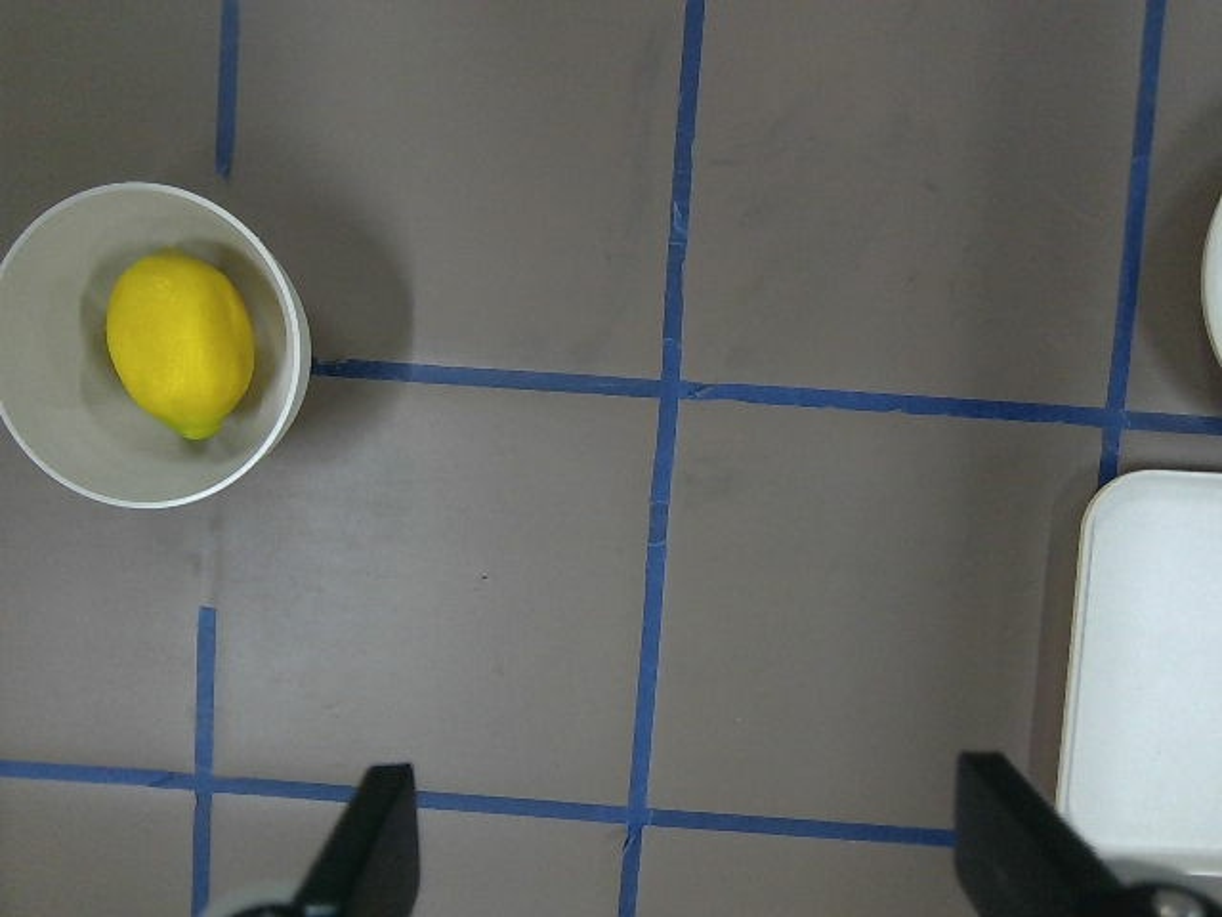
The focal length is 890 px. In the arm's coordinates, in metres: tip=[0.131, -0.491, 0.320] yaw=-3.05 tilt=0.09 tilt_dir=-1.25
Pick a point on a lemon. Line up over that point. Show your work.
Lemon: pixel (180, 339)
Where the gripper would land: (652, 550)
Error right in the image ≈ -0.224 m
Error up in the image ≈ 0.114 m
Image right, in the arm's axes = (cos(yaw), sin(yaw)) = (cos(-3.05), sin(-3.05)) = (-0.996, -0.091)
Image up, in the arm's axes = (-sin(yaw), cos(yaw)) = (0.091, -0.996)
Move = error right × image right + error up × image up = -0.224 × (-0.996, -0.091) + 0.114 × (0.091, -0.996) = (0.233, -0.093) m
Goal = tip + move = (0.131, -0.491) + (0.233, -0.093) = (0.364, -0.584) m
Length of the move = √(0.233² + (-0.093)²) = 0.251 m
Lined up to begin with (within 0.02 m)? 0.251 ≥ 0.02, so no
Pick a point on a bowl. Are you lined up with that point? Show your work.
Bowl: pixel (69, 411)
Where the gripper would land: (652, 550)
Error right in the image ≈ -0.291 m
Error up in the image ≈ 0.082 m
Image right, in the arm's axes = (cos(yaw), sin(yaw)) = (cos(-3.05), sin(-3.05)) = (-0.996, -0.091)
Image up, in the arm's axes = (-sin(yaw), cos(yaw)) = (0.091, -0.996)
Move = error right × image right + error up × image up = -0.291 × (-0.996, -0.091) + 0.082 × (0.091, -0.996) = (0.297, -0.055) m
Goal = tip + move = (0.131, -0.491) + (0.297, -0.055) = (0.428, -0.546) m
Length of the move = √(0.297² + (-0.055)²) = 0.302 m
Lined up (within 0.02 m)? 0.302 ≥ 0.02, so no
